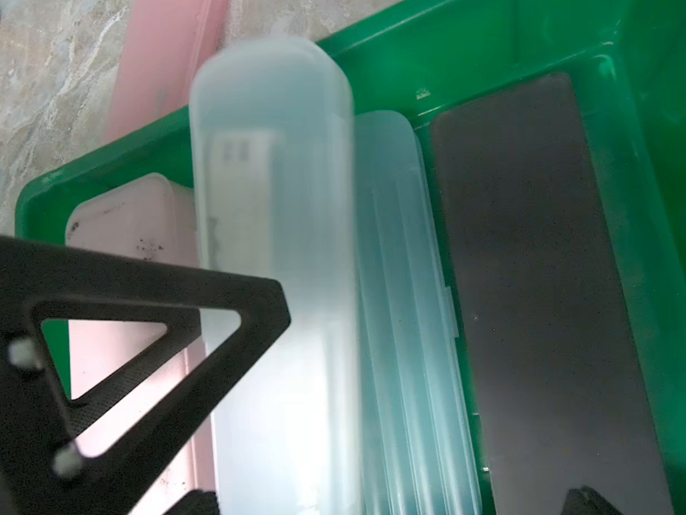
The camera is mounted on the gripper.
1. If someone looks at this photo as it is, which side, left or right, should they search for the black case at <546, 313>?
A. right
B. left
A. right
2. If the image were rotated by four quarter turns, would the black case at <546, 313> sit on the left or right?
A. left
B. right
B. right
